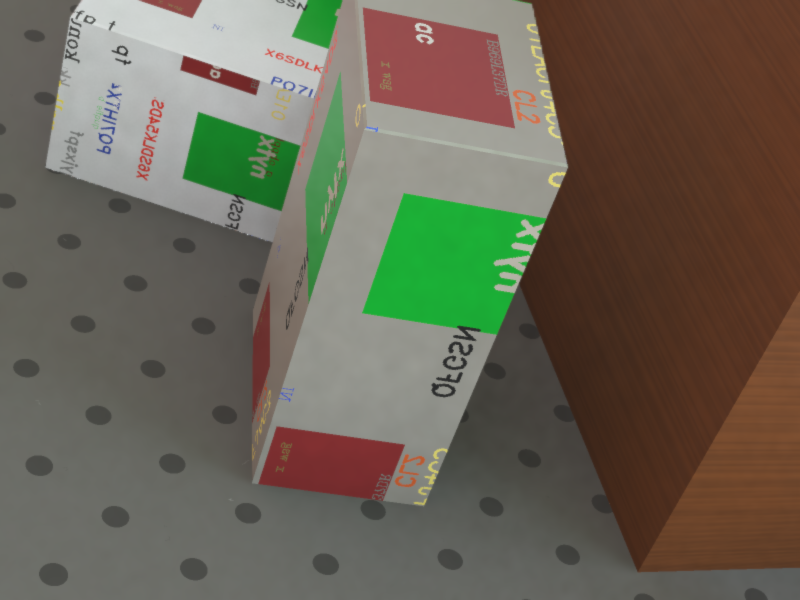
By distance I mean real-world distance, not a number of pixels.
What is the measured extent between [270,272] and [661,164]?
0.513 ft

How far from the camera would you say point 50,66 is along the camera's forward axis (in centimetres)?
76.7

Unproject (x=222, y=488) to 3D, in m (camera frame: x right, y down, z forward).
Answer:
(-0.065, 0.069, 0.607)

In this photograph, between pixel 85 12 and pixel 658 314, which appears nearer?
pixel 658 314

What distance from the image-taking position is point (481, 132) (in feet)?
1.708

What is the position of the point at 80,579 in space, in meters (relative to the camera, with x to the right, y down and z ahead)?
(-0.108, 0.094, 0.561)

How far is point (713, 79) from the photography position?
592 mm

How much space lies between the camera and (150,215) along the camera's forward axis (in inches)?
27.89

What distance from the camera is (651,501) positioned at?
24.56 inches

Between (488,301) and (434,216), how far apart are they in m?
0.042

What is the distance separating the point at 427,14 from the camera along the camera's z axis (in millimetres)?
564

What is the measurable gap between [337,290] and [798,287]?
0.150m

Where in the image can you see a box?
(191, 102)

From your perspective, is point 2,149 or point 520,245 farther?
point 2,149

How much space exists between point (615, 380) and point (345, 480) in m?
0.118

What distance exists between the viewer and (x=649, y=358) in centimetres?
62.9

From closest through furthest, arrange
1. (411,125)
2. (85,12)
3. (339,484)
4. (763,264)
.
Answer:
(411,125) → (763,264) → (339,484) → (85,12)

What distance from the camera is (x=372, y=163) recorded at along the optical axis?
51.5cm
